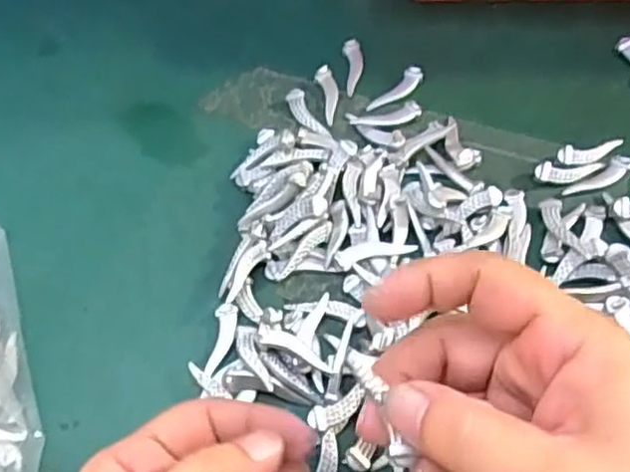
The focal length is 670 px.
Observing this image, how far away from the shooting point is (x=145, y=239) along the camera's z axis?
34.1cm

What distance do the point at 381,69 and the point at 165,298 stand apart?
17.9cm

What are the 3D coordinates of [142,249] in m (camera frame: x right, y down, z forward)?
(-0.086, 0.007, 0.338)

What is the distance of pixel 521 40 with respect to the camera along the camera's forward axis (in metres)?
0.394

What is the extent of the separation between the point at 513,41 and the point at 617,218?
0.131 meters

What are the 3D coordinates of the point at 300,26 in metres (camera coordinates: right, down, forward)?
(-0.009, -0.129, 0.413)

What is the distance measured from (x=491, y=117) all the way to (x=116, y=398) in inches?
9.43

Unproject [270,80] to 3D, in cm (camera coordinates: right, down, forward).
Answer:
(-2.6, -9.1, 39.2)

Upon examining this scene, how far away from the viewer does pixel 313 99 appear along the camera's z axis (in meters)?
0.380

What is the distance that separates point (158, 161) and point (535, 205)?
0.652 feet

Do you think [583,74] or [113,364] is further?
[583,74]

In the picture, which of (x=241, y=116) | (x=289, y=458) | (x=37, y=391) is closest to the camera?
(x=289, y=458)

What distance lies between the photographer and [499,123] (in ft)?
1.196

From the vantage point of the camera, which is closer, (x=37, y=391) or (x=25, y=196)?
(x=37, y=391)

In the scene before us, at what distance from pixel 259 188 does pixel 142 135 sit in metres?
0.086

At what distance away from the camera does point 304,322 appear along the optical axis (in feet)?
0.995

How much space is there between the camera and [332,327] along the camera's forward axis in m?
0.308

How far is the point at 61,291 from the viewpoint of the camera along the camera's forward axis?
0.328m

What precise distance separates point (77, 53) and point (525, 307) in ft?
1.095

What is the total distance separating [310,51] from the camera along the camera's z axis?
39.9 centimetres

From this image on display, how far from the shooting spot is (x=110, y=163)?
369mm

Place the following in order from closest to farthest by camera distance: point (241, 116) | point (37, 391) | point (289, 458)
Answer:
point (289, 458), point (37, 391), point (241, 116)

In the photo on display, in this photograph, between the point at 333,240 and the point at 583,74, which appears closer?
the point at 333,240
